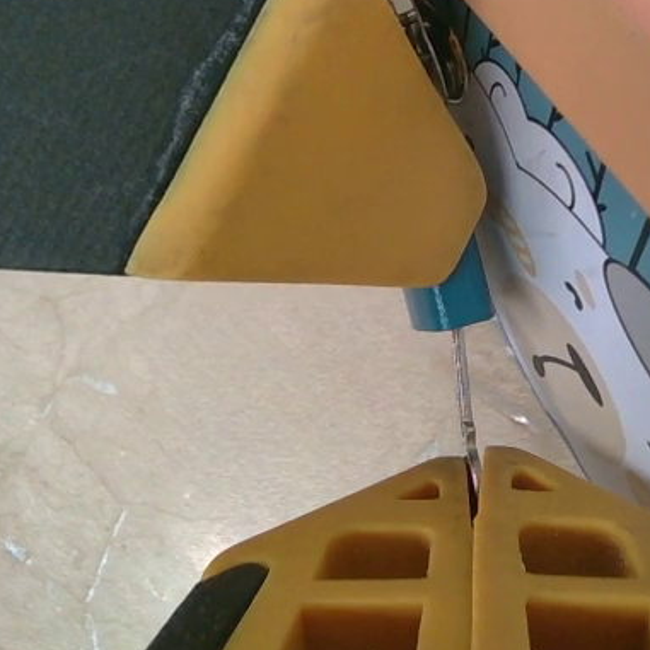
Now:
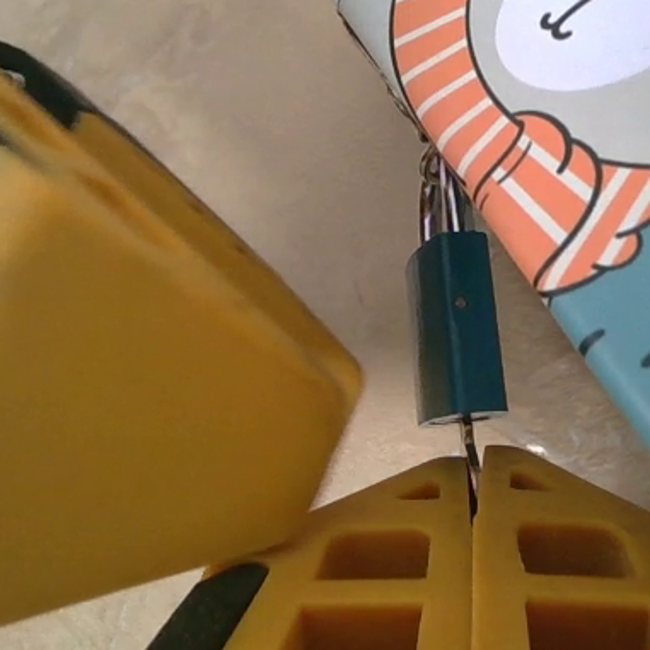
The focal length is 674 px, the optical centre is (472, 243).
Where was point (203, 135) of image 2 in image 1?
hidden
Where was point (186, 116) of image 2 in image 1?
hidden
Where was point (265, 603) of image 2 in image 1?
on the gripper
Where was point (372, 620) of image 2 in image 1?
on the gripper
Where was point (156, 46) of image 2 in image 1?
hidden
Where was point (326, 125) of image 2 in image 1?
hidden
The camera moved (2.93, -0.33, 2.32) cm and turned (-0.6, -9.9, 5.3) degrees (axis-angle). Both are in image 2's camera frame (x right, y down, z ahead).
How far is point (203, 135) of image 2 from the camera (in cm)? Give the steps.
In image 1: hidden, so can't triangulate
Estimated depth ≈ 21.6 cm
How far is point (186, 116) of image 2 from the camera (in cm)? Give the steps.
In image 1: hidden, so can't triangulate
Estimated depth ≈ 22.5 cm
